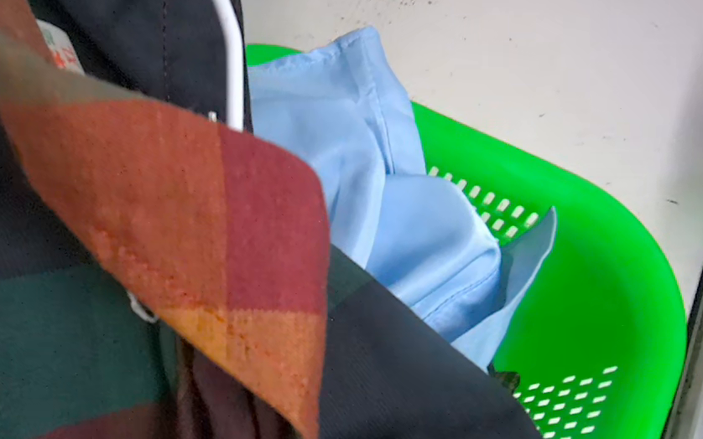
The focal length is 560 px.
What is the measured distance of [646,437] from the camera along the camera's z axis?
24.9cm

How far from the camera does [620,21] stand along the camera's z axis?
501 millimetres

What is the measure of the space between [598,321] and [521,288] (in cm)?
5.4

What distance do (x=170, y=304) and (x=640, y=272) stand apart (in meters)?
0.25

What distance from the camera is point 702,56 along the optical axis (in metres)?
0.50

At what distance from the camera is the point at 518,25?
48.5 centimetres

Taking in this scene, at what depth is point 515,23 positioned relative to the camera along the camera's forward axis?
1.593ft

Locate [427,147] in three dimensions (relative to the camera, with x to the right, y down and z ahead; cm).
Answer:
(3.2, -3.1, 30.7)

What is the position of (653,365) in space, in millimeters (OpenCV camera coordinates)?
(119, 59, 265)

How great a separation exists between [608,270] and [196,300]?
243 mm

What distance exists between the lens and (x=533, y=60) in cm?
47.2

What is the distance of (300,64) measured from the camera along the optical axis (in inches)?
11.11

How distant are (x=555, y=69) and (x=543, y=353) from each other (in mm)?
223

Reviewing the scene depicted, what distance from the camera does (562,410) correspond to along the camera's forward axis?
0.29 meters

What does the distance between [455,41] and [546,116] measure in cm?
8.2

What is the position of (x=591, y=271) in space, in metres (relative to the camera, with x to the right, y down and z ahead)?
(0.105, 0.026, 0.297)

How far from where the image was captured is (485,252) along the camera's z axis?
27.0 centimetres
